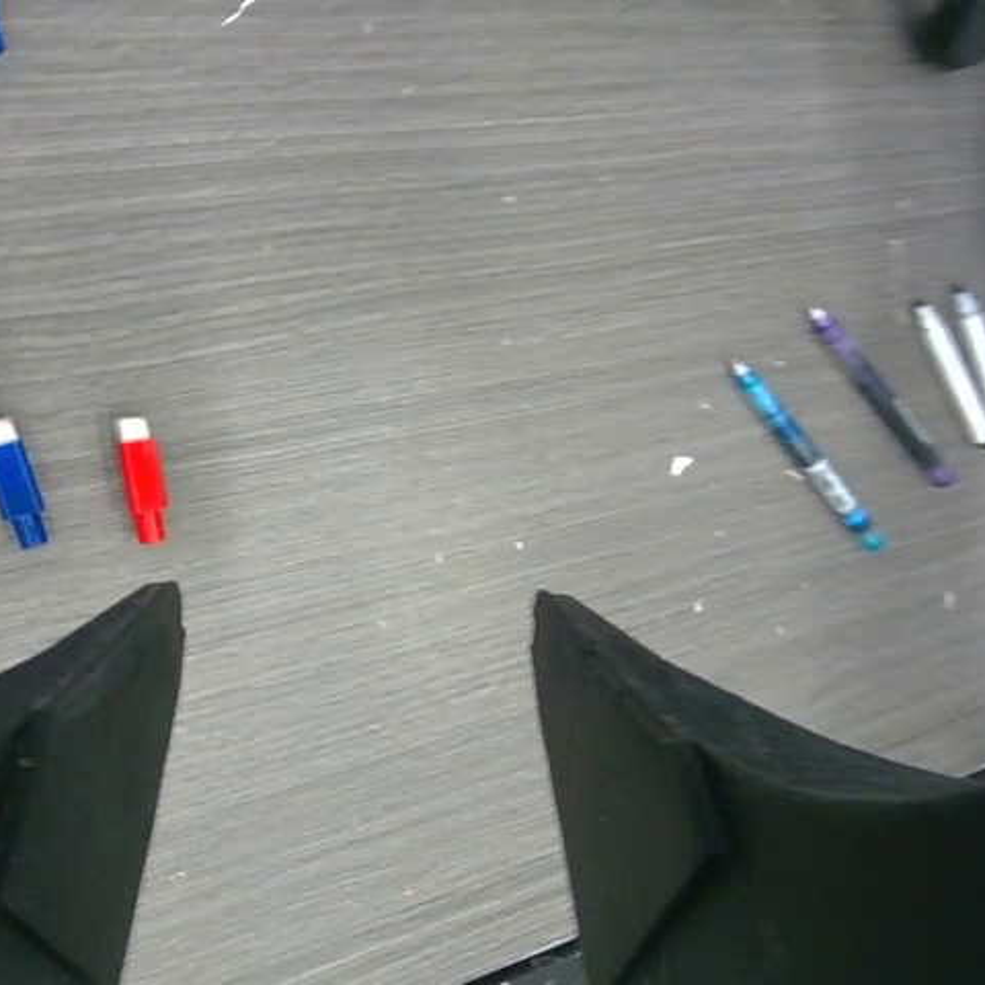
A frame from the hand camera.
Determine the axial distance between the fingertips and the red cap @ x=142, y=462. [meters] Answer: 0.106 meters
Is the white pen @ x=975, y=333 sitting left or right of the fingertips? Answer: Right
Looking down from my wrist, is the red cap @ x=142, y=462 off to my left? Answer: Yes
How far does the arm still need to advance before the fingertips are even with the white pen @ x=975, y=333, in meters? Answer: 0.252 meters
